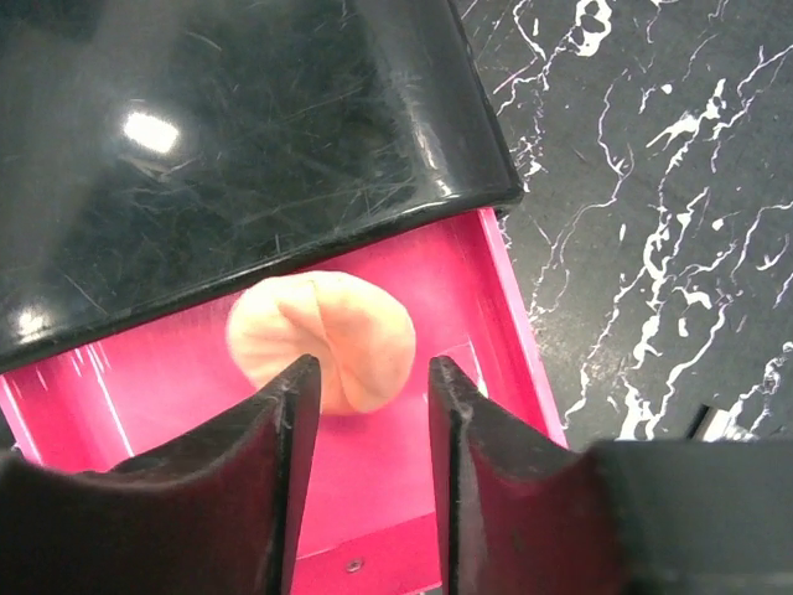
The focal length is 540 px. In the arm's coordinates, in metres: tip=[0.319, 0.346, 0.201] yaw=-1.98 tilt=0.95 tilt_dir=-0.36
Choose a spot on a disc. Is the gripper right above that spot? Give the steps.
Disc: at (325, 339)
Spot straight below the gripper: (379, 362)
Offset right in the image ≈ -0.017 m
Offset up in the image ≈ 0.008 m
Image right, in the arm's axes = (cos(yaw), sin(yaw)) = (cos(-1.98), sin(-1.98)) = (-0.398, -0.917)
Image up, in the arm's axes = (-sin(yaw), cos(yaw)) = (0.917, -0.398)
Move = offset right × image right + offset up × image up = -0.017 × (-0.398, -0.917) + 0.008 × (0.917, -0.398) = (0.014, 0.012) m
Goal = tip + move = (0.319, 0.346) + (0.014, 0.012) = (0.333, 0.358) m
Length of the move = √(0.014² + 0.012²) = 0.018 m
Lined up (within 0.02 m)? 0.018 < 0.02, so yes
